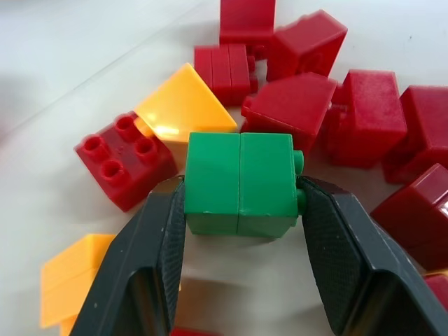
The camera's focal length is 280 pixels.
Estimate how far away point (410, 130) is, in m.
0.109
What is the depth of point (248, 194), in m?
0.094
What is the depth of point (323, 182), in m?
0.097
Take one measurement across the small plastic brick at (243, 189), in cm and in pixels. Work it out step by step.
True span ≈ 3.9 cm
Edge pixels: (243, 236), (244, 133)
Span in pixels = √((244 − 243)² + (236 − 133)²) = 103 px
